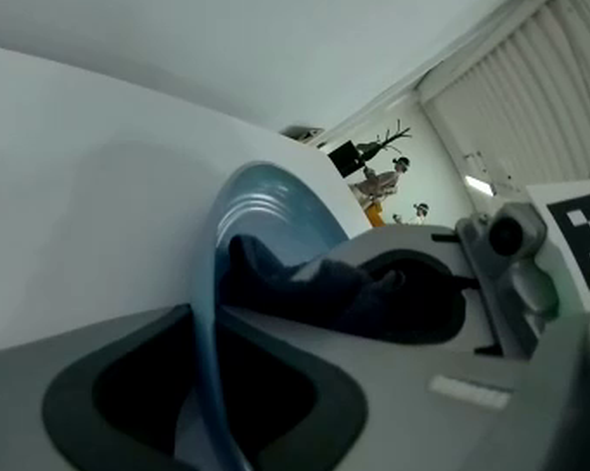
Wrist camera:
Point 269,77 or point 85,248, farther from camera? That would be point 269,77.
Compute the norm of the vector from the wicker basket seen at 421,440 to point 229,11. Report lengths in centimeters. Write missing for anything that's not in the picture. missing
